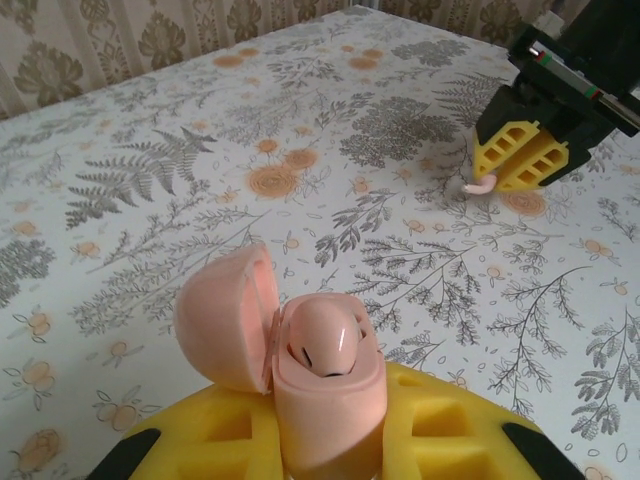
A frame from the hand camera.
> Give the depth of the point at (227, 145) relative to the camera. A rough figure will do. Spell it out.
three hundred eighty-one millimetres
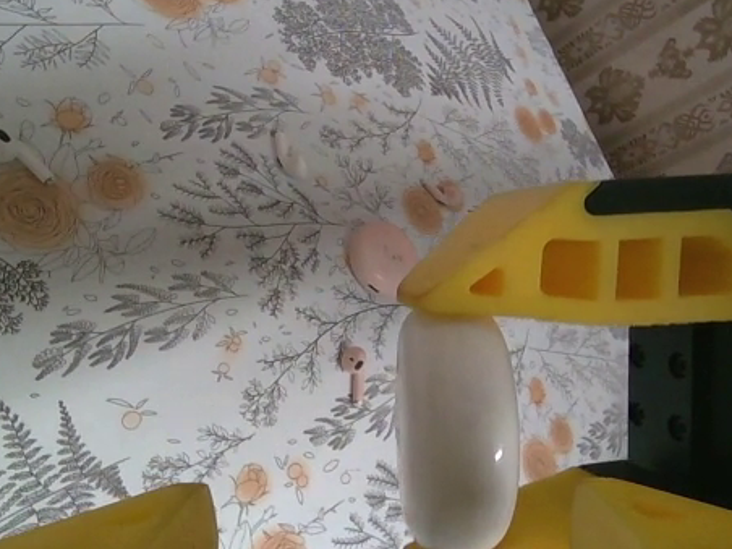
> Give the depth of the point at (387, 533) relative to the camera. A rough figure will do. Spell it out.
three hundred forty-six millimetres
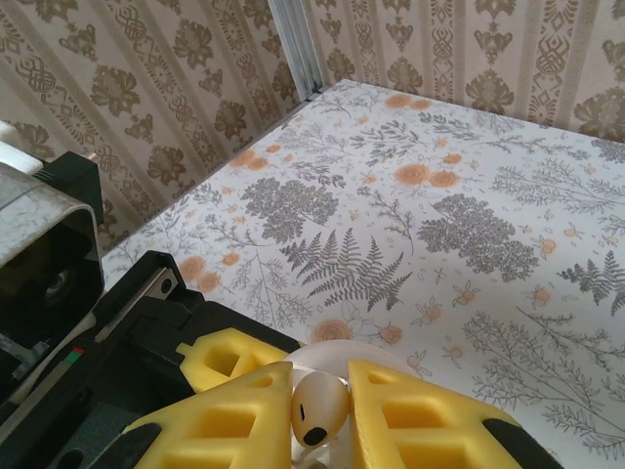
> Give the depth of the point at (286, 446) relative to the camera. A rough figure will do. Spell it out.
seventy millimetres
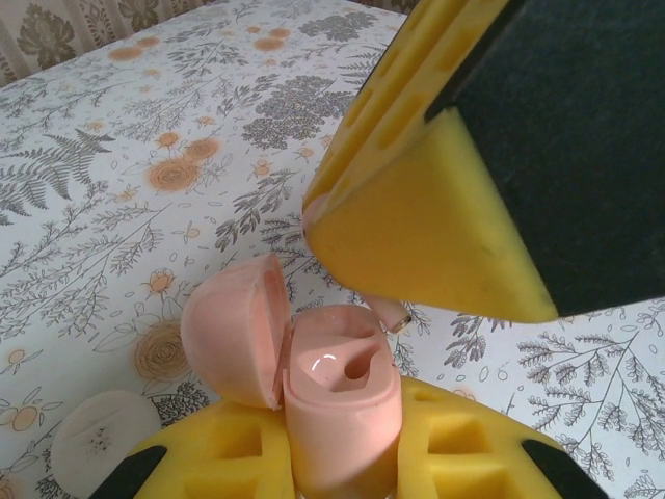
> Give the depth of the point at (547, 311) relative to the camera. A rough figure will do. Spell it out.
fifty-eight millimetres
